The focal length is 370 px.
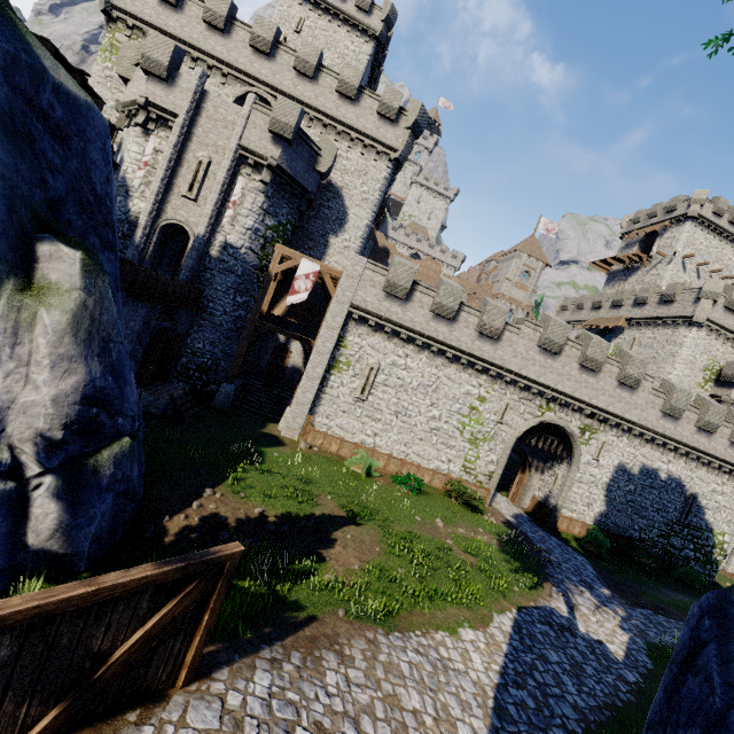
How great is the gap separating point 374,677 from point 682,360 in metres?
39.6

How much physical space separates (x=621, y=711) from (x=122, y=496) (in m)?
13.4

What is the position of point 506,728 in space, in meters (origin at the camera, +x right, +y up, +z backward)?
(2.83, -7.35, -7.45)

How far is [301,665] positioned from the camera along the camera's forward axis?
625 cm

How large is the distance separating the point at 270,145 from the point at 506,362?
733 inches

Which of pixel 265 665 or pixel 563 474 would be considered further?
pixel 563 474

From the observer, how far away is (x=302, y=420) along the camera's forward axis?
2045 cm

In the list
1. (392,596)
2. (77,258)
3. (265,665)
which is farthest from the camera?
(392,596)

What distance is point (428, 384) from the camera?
72.0ft

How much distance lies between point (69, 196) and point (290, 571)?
1075 centimetres

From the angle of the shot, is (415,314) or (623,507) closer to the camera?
(415,314)

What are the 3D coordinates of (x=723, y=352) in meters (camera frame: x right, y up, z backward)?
(32.90, 1.32, -33.91)

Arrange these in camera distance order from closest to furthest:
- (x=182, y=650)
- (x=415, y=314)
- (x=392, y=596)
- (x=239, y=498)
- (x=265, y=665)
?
(x=182, y=650)
(x=265, y=665)
(x=392, y=596)
(x=239, y=498)
(x=415, y=314)

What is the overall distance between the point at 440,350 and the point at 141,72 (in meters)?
22.9

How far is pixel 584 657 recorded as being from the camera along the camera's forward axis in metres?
11.1

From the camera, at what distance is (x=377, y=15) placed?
3619cm

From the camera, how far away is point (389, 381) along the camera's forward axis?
70.6 ft

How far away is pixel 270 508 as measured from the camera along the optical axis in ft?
40.0

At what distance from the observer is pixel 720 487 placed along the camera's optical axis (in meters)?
26.0

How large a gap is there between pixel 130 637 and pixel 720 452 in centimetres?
3426

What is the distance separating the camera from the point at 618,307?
138 ft

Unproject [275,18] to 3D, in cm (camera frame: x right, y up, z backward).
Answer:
(-876, 3343, -3525)
